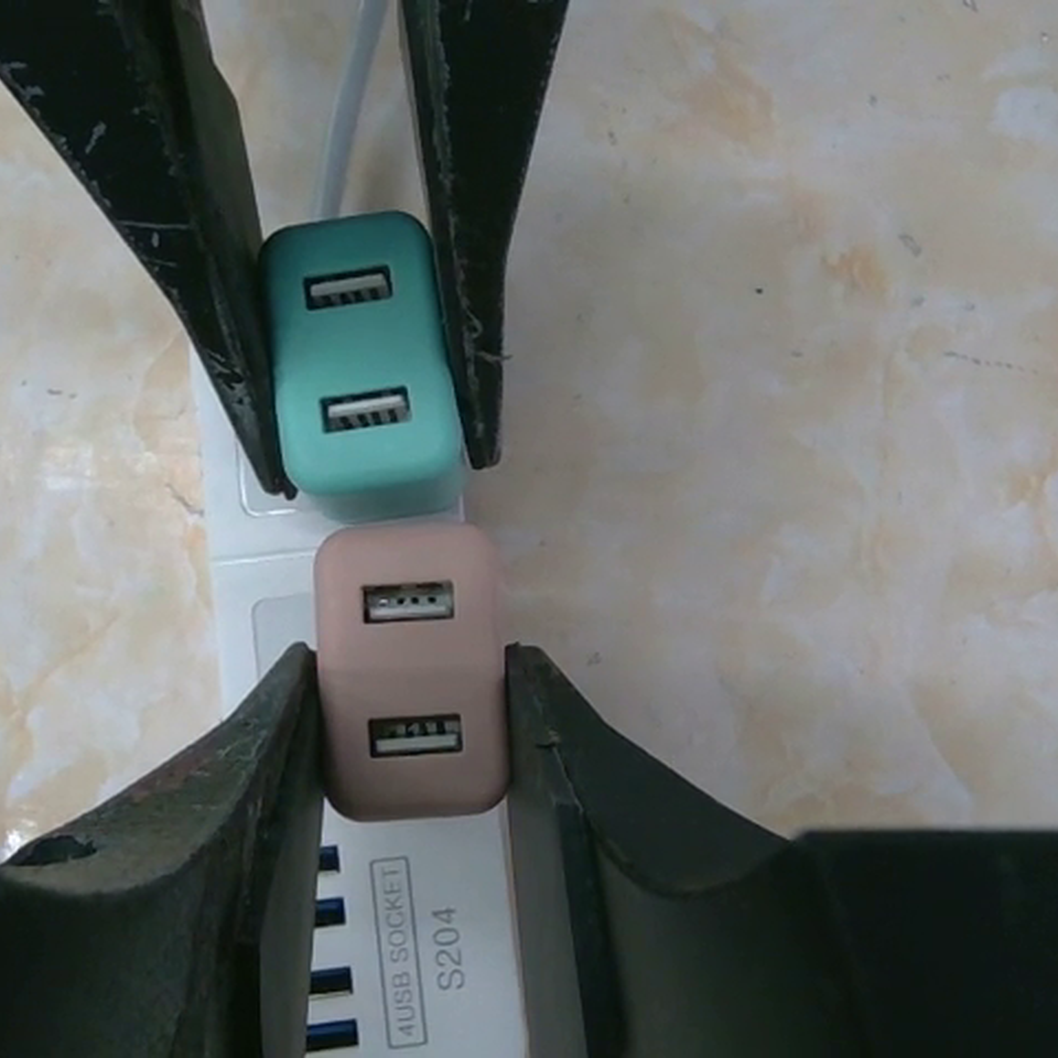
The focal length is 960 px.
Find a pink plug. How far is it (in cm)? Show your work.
Location: (411, 642)
Edge pixels: (401, 524), (420, 819)
Size in the image = sqrt((420 - 401)**2 + (819 - 524)**2) = 296 px
Physical size ~ 3.9 cm
Depth = focal length * physical size / size in the image = 960 * 3.9 / 296 = 12.6 cm
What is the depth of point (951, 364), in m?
0.212
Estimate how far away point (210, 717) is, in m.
0.207
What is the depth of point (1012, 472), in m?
0.211
